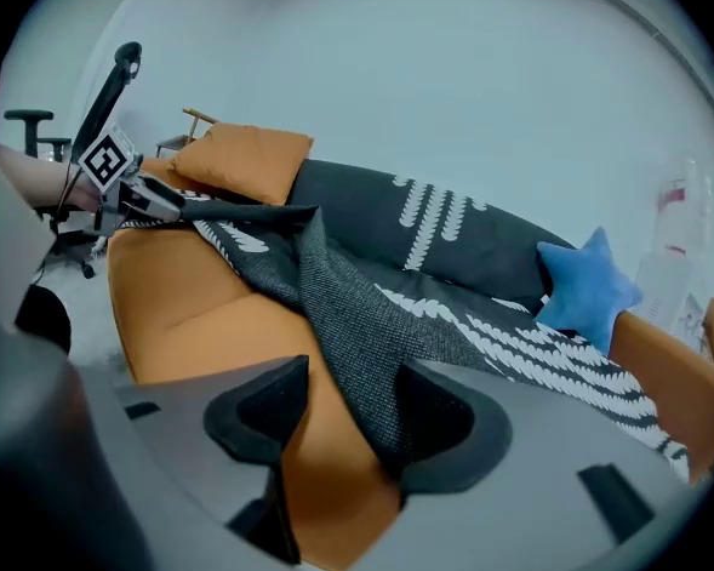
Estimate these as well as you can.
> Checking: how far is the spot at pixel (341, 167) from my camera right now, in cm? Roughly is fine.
about 60 centimeters
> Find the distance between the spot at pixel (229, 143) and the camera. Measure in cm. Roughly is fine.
about 49 centimeters
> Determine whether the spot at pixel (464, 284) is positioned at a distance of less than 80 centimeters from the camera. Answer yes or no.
yes
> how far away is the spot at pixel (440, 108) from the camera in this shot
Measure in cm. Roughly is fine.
about 45 centimeters
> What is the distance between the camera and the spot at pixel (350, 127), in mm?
about 583 millimeters
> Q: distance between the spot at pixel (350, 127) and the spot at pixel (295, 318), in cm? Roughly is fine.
about 78 centimeters
